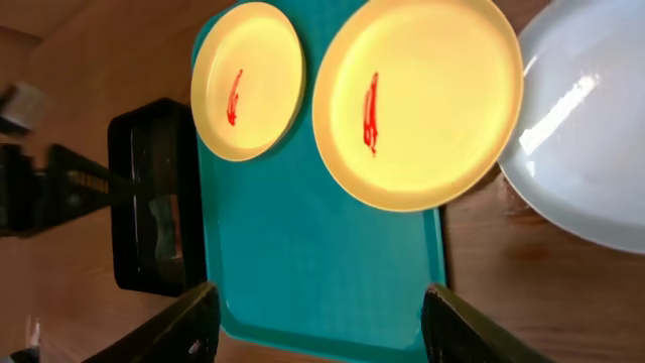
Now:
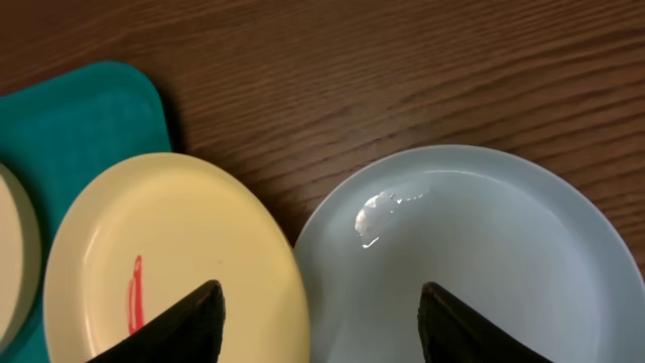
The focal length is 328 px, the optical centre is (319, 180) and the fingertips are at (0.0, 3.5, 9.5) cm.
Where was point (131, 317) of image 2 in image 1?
[366, 116]
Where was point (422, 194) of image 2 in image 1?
out of view
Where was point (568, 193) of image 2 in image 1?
out of view
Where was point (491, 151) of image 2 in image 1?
out of view
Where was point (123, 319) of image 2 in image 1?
[360, 118]
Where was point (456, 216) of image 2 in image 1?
out of view
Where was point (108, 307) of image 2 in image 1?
[350, 109]
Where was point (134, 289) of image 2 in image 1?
[370, 97]
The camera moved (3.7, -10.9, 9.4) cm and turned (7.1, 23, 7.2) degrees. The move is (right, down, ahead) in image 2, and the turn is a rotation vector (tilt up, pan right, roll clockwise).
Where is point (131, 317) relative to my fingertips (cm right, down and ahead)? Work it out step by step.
In image 1: (366, 116)
Lens distortion: small
Without the rotation = (366, 116) rotated by (-7.1, -23, -7.2) degrees = (227, 160)
Parallax in y = 160 - 317 = -157 px
Pixels from centre = 160 - 180 = -20 px
Depth = (focal length * move down - pixels from centre * move ahead) / parallax = (328 * (-10.9) - (-20) * 9.4) / (-157) = (-3575.2 - (-188)) / (-157) = -3387.2 / (-157) = 21.6 cm
Right of the camera = (x - centre x) * depth / focal length = (131 - 319) * 21.6 / 328 = -12.4 cm
Down from the camera = (y - centre y) * depth / focal length = (317 - 180) * 21.6 / 328 = 9.0 cm
Offset = (right, down, depth) - fingertips = (-12.4, 9.0, 21.6) - (0.0, 3.5, 9.5) = (-12.4, 5.5, 12.1) cm
Is that point where the fingertips would close? no
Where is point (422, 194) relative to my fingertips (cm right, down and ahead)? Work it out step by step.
In image 1: out of view, so can't triangulate
Depth ~ 18.8 cm
Right of the camera = (x - centre x) * depth / focal length = (422 - 319) * 18.8 / 328 = 5.9 cm
Down from the camera = (y - centre y) * depth / focal length = (194 - 180) * 18.8 / 328 = 0.8 cm
Offset = (right, down, depth) - fingertips = (5.9, 0.8, 18.8) - (0.0, 3.5, 9.5) = (5.9, -2.7, 9.3) cm
Is that point where the fingertips would close? no
